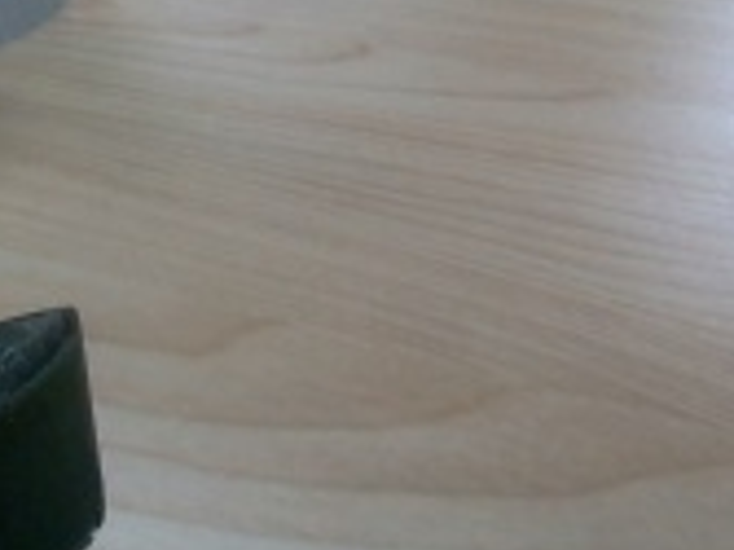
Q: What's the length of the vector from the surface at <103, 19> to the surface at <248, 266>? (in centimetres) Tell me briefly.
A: About 10.9 cm, straight-line.
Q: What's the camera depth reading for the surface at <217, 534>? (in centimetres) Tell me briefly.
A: It's roughly 16.8 cm from the lens.
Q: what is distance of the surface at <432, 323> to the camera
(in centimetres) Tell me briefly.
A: 19.6 cm.
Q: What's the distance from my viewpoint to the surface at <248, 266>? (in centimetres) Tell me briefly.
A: I'd estimate 21.1 cm.
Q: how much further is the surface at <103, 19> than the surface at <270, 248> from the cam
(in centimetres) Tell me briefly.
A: 6.6 cm farther.
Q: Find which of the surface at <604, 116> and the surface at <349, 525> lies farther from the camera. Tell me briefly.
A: The surface at <604, 116> lies farther out.
